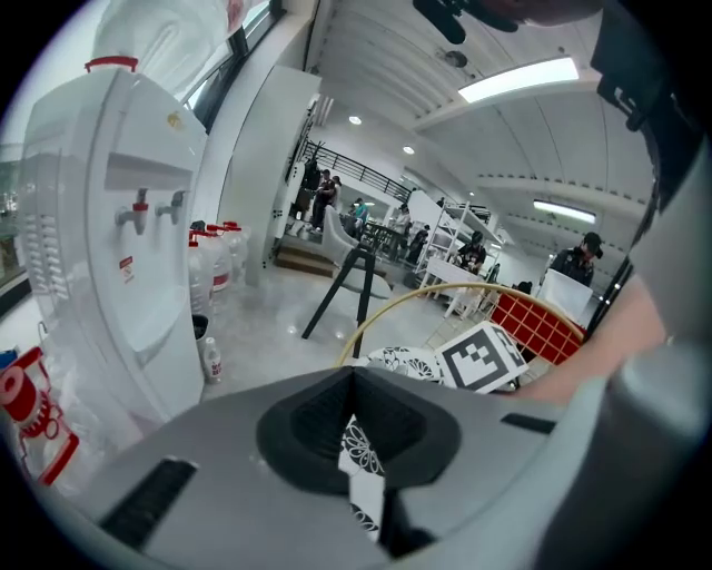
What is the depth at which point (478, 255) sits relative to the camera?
8.223 ft

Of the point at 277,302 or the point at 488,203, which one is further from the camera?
the point at 488,203

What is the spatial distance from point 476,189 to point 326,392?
4.917 meters

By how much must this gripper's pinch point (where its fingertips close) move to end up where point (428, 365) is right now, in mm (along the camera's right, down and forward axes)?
(169, 134, 248)

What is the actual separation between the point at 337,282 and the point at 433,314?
2042 millimetres

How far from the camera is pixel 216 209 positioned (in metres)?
0.992

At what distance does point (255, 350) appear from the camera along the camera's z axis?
779 mm

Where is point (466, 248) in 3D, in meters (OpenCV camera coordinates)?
(2.023, -0.679, 2.662)

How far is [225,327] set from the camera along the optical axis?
32.10 inches

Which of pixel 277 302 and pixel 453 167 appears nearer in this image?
pixel 277 302

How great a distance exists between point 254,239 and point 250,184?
1.400 ft

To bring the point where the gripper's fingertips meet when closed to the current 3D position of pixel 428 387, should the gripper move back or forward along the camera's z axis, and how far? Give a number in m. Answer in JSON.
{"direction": "back", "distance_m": 0.037}

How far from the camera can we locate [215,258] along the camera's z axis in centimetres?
74.8

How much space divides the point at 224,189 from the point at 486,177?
4522mm

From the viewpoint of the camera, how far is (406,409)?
0.204 feet

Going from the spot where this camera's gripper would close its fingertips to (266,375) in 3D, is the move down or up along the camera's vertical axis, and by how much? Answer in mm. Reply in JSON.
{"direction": "down", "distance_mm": 360}

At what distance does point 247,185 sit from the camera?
3.322ft

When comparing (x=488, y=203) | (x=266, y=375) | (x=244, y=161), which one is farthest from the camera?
(x=488, y=203)

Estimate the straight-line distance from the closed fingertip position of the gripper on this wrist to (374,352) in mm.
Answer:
249

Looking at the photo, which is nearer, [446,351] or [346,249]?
[446,351]

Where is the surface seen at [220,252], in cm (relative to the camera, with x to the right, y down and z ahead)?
(-75.7, -19.6, 80.1)

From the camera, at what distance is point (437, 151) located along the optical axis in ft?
8.648

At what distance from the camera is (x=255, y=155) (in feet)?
3.074

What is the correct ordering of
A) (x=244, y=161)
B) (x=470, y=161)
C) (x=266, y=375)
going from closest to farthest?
(x=266, y=375) < (x=244, y=161) < (x=470, y=161)

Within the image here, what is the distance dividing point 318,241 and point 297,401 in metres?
3.023

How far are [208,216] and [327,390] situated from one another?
1534 mm

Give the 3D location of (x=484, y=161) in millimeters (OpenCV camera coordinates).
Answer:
(2463, -2358, 2267)
